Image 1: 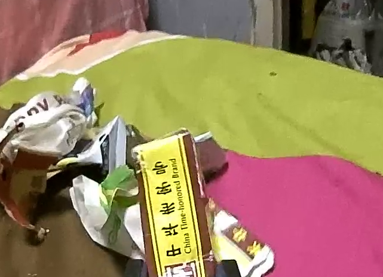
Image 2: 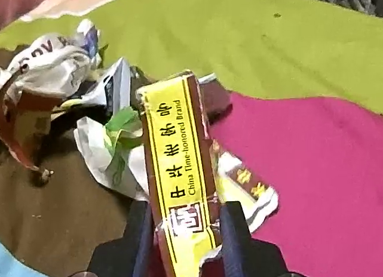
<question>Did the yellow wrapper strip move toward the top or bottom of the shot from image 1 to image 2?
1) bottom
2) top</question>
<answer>2</answer>
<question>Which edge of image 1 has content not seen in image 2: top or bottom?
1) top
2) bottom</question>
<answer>1</answer>
